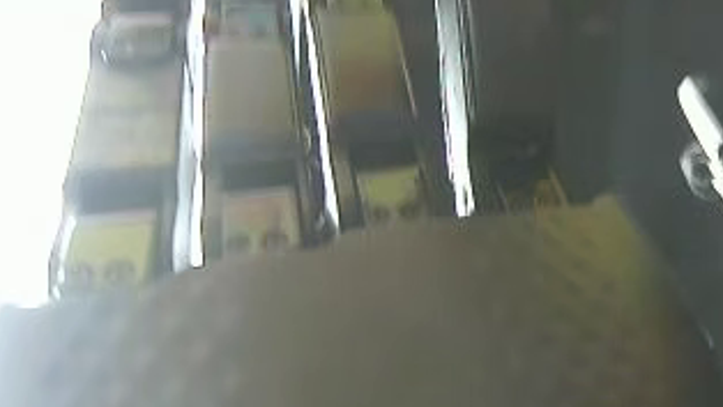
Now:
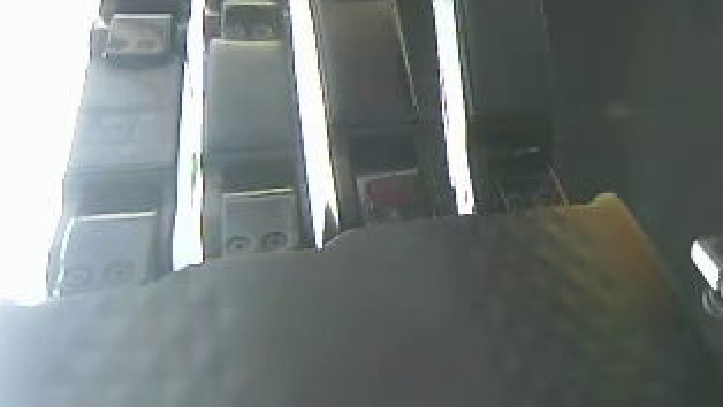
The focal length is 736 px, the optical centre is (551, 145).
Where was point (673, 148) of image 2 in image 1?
[656, 77]
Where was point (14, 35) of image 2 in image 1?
out of view
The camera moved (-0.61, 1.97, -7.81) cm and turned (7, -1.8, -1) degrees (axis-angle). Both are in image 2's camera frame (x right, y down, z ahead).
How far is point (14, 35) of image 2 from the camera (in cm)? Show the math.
In image 1: out of view, so can't triangulate
Depth ≈ 41.7 cm
